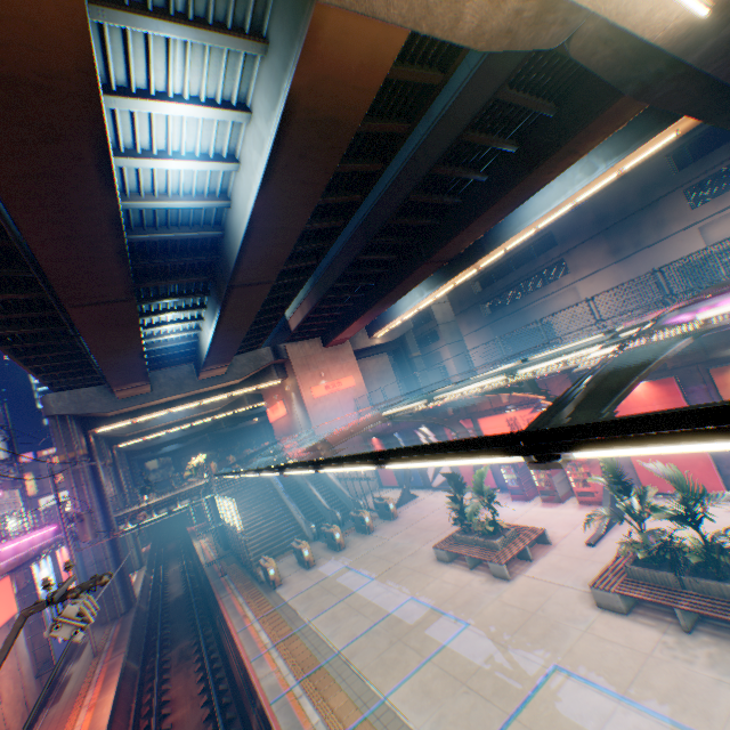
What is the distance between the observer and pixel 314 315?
28.5 meters

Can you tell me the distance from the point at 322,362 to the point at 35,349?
20126 millimetres

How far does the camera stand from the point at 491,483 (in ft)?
71.0

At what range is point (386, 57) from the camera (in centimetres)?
759

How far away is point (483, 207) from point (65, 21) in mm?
15568

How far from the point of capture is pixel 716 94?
12141 millimetres

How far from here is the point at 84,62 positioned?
5.83 meters

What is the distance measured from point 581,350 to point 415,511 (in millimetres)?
20296

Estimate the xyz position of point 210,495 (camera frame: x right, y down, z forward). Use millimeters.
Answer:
(-12538, 10595, 29609)

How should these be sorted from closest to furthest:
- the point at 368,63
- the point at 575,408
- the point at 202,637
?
1. the point at 575,408
2. the point at 368,63
3. the point at 202,637

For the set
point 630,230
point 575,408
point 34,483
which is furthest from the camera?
point 34,483

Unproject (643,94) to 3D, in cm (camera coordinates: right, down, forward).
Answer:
(814, -791, 1066)

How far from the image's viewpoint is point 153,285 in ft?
50.8

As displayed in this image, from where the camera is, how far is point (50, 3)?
504 cm

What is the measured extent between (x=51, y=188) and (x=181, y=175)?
359cm

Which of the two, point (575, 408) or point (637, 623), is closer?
point (575, 408)

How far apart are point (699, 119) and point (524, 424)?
1809 centimetres

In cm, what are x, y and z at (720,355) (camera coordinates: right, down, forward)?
(1164, -32, 1195)

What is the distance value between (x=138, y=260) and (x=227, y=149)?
6147mm

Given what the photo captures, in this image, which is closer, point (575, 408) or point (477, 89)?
point (575, 408)

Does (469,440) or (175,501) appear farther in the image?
(175,501)

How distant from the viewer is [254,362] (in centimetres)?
3158

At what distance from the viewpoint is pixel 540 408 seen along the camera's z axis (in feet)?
10.0
